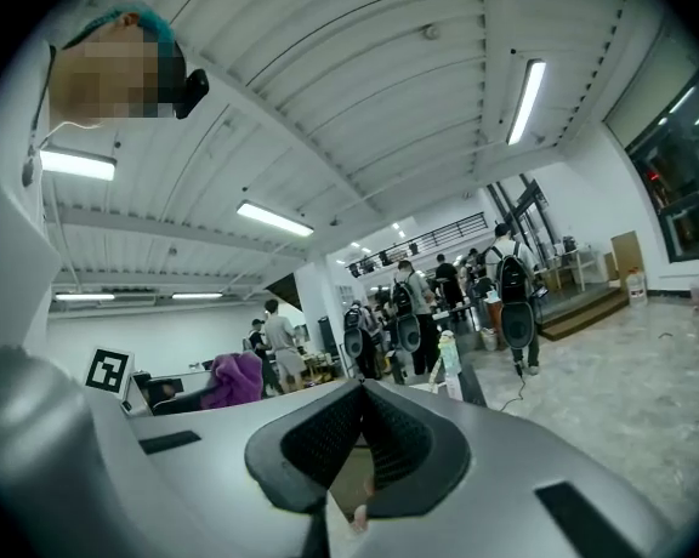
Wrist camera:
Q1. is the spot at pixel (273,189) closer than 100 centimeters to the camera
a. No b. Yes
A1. a. No

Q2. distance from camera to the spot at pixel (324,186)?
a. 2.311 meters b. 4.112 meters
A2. a. 2.311 meters

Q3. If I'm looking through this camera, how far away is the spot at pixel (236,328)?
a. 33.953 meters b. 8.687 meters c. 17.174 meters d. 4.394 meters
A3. d. 4.394 meters

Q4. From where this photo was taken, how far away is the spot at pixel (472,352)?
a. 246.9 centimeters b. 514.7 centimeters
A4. a. 246.9 centimeters

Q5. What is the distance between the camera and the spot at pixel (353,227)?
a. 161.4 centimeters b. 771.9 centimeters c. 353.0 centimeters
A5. c. 353.0 centimeters

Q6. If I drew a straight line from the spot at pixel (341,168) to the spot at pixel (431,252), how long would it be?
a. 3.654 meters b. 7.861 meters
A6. a. 3.654 meters

